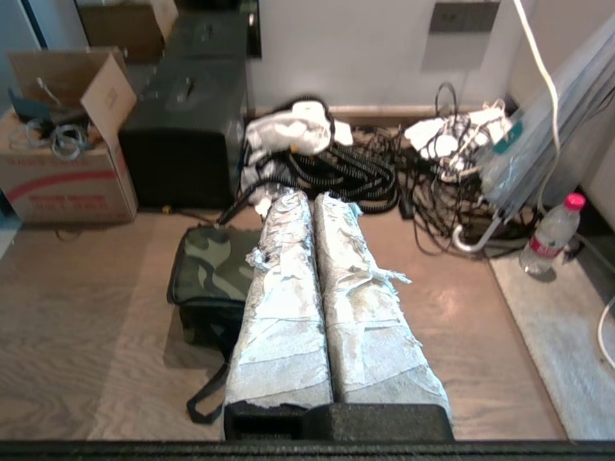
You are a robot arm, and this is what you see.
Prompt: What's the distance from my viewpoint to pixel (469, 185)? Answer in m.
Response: 1.142

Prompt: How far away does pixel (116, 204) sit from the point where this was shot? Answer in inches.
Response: 39.7

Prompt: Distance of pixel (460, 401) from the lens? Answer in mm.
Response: 777

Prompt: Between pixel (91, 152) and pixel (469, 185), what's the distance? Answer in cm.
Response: 94.8

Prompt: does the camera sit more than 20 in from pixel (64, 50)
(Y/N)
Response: Y

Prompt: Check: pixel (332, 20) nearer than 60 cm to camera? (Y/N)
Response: N

